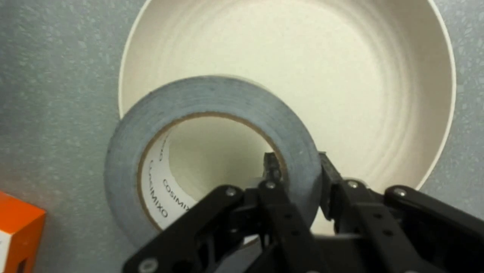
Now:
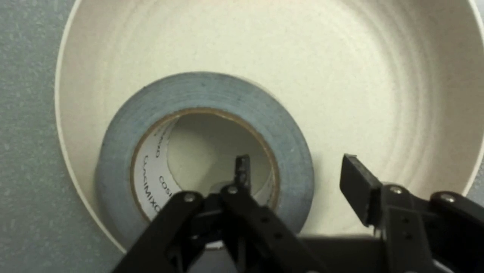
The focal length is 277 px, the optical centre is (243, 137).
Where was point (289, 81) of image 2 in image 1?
[296, 78]
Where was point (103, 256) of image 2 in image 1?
hidden
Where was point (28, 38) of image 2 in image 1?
[92, 88]
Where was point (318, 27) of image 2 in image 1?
[311, 31]
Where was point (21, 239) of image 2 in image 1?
[116, 240]
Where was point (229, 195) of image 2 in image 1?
on the gripper
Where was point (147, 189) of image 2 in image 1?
moved
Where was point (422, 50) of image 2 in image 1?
[397, 32]
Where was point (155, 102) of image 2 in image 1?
moved
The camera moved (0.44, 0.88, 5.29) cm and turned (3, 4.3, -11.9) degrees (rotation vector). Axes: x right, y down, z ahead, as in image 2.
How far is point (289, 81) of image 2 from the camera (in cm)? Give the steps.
In image 1: (296, 78)
Lens distortion: small
With the camera's turn undone = (296, 78) rotated by (-3, -4.3, 11.9) degrees = (284, 103)
Disparity in y = 103 - 81 = 22 px
Pixels from centre = 103 - 137 = -34 px
Depth = (focal length * move down - pixels from centre * move ahead) / disparity = (277 * 0.88 - (-34) * 5.29) / 22 = (243.76 - (-179.86)) / 22 = 423.62 / 22 = 19.3 cm
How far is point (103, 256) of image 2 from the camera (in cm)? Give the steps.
In image 1: hidden, so can't triangulate
Depth by eye: about 23.6 cm
